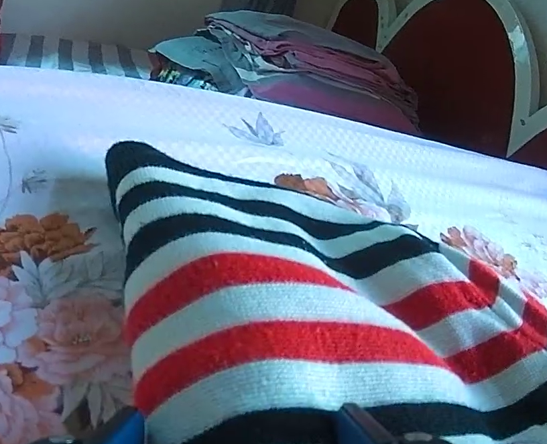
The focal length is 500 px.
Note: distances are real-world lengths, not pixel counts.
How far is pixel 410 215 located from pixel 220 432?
0.34m

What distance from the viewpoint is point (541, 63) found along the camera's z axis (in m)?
1.15

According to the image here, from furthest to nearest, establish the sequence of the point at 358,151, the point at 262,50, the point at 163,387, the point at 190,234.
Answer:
the point at 262,50 > the point at 358,151 > the point at 190,234 > the point at 163,387

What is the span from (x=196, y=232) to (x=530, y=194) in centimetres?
56.6

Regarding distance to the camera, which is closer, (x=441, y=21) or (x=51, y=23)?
(x=441, y=21)

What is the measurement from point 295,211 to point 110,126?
0.595 ft

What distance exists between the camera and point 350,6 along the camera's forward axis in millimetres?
1840

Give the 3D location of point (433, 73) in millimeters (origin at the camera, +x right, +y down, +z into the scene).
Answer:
(488, -466, 1426)

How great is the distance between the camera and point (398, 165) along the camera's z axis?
533 millimetres

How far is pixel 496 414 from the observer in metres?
0.19

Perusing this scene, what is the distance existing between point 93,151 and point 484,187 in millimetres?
454

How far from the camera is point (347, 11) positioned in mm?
1847

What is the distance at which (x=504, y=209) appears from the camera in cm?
54.4

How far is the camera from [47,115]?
1.179ft

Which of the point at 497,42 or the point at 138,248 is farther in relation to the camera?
the point at 497,42

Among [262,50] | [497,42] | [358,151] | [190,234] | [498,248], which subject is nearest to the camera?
[190,234]

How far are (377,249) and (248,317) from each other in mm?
121

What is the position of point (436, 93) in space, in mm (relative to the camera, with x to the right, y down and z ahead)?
(488, -398, 1413)

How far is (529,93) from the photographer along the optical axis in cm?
111.3

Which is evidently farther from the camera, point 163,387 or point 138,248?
point 138,248

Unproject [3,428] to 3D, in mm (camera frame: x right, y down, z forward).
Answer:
(-97, 71, 147)

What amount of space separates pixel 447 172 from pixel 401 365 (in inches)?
17.11

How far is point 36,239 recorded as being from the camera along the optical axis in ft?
0.80
